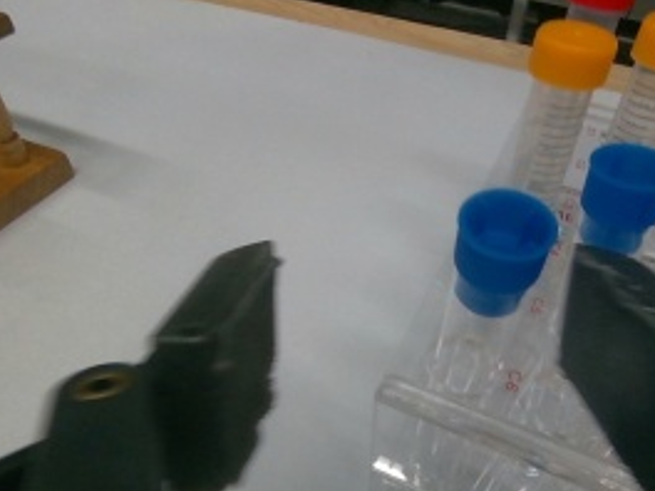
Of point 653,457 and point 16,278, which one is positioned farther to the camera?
point 16,278

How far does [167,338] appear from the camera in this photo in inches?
2.69

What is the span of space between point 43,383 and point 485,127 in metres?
0.27

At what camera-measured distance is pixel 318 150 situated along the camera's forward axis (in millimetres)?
314

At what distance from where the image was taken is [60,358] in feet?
0.70

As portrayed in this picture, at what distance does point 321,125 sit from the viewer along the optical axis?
334 millimetres

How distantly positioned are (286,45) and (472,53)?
0.16 m

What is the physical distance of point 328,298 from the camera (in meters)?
0.23

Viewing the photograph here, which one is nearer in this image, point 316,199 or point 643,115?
point 643,115

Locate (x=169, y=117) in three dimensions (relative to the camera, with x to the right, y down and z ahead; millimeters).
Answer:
(-97, -80, 344)

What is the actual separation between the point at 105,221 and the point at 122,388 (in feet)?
0.73

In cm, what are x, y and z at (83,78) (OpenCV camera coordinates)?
(-16.7, -11.5, 38.3)

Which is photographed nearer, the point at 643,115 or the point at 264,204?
the point at 643,115

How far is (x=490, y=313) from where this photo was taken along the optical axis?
0.319 ft

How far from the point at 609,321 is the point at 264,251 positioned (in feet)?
0.18

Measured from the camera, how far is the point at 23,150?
11.00 inches

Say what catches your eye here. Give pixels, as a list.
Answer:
- clear tube rack [537, 477]

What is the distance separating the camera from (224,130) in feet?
1.09
